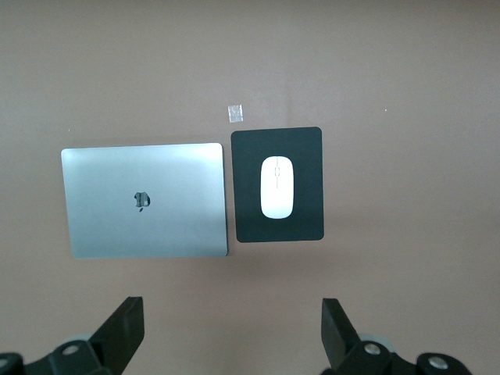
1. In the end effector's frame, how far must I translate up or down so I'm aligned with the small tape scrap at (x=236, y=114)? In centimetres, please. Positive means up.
16.5
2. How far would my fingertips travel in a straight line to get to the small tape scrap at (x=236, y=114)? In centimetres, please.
42.9
